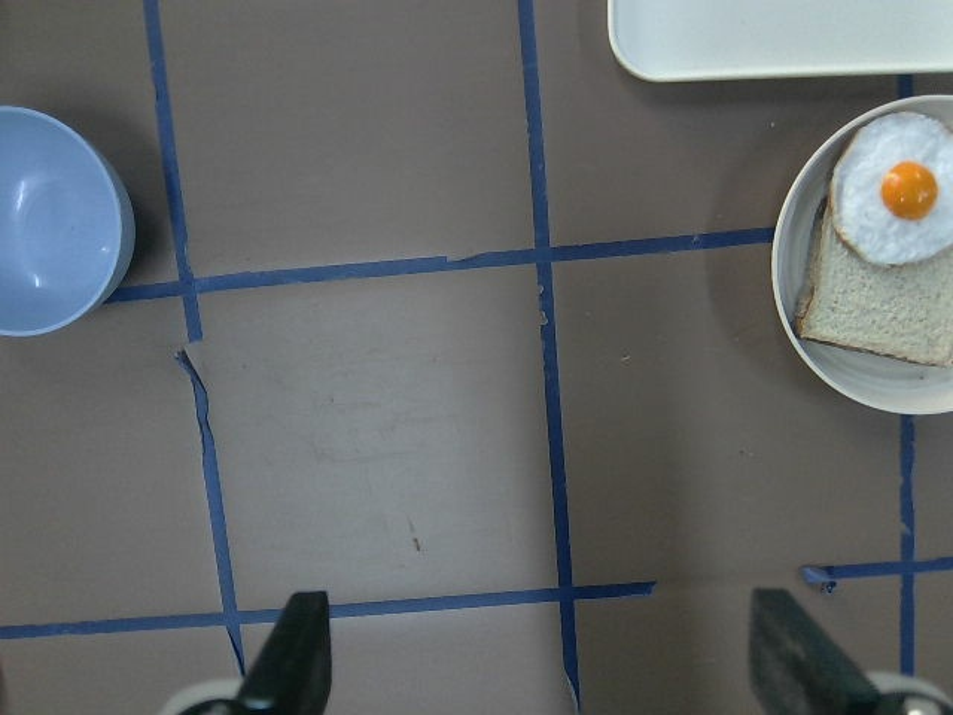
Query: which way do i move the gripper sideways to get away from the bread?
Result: left
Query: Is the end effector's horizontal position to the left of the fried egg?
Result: yep
